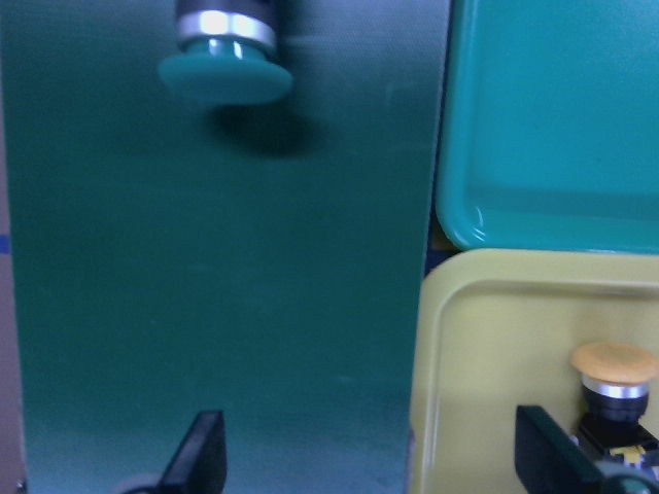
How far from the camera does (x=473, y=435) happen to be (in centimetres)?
26.1

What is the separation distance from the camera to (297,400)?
183 millimetres

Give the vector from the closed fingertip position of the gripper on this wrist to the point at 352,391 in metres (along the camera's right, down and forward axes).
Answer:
(-0.004, -0.002, 0.023)

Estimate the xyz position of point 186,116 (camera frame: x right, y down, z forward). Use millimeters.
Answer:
(-49, -45, 164)

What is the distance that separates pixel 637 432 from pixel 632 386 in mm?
27

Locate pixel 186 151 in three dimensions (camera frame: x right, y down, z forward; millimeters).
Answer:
(-50, -33, 166)

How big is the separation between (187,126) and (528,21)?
16.5cm

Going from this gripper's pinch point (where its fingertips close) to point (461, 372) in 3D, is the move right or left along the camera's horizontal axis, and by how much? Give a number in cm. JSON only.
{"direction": "right", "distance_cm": 5.7}

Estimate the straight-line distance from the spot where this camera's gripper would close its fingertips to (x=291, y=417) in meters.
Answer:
0.037

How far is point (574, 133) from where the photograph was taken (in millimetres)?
231

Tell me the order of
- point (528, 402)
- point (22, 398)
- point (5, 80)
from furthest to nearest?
point (528, 402) > point (22, 398) > point (5, 80)

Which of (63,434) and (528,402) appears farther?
(528,402)

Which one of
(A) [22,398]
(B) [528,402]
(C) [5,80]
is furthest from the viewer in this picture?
(B) [528,402]

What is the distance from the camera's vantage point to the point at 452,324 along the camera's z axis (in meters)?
0.249

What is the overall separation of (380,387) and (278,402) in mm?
39

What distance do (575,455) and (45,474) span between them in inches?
7.48

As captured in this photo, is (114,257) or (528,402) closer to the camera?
(114,257)

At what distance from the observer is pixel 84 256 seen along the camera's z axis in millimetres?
171

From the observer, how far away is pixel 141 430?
18.5cm

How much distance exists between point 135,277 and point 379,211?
91 millimetres

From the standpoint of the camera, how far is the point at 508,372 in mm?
254

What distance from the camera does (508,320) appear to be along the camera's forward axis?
249 millimetres

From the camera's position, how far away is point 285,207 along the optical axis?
0.170 meters

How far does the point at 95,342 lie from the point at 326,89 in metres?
0.125

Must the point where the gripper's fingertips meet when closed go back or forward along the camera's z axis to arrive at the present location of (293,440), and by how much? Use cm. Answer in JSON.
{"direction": "forward", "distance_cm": 2.6}

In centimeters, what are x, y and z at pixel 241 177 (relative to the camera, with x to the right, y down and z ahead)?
(-3.2, -2.4, 16.8)

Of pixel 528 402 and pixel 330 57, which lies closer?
pixel 330 57
